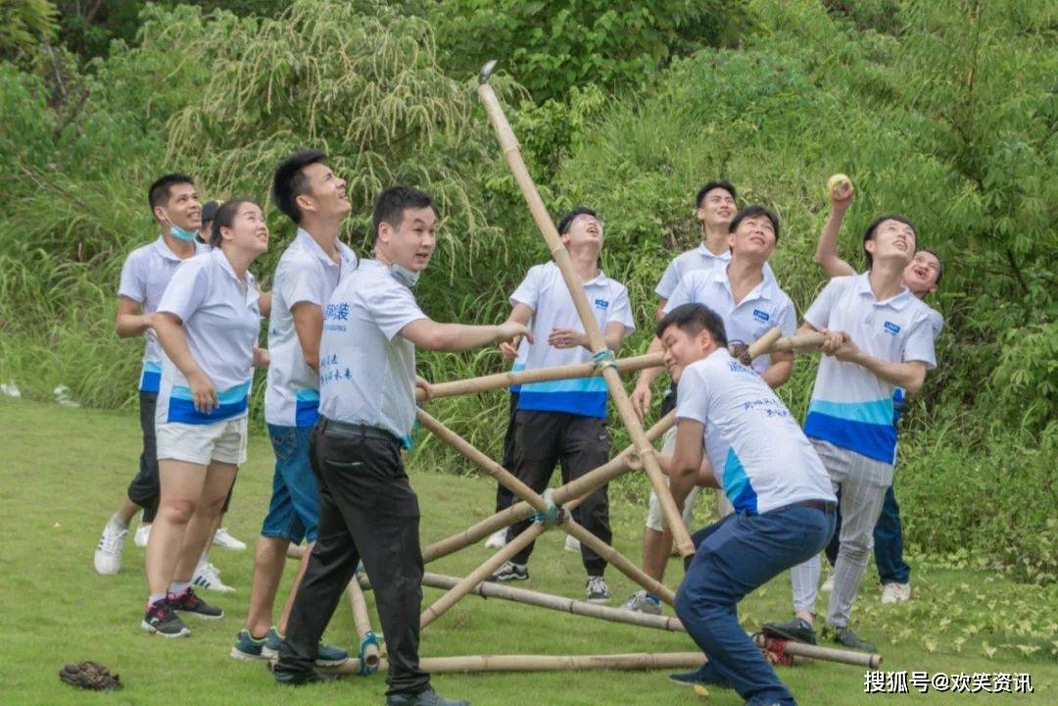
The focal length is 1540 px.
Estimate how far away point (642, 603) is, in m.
7.80
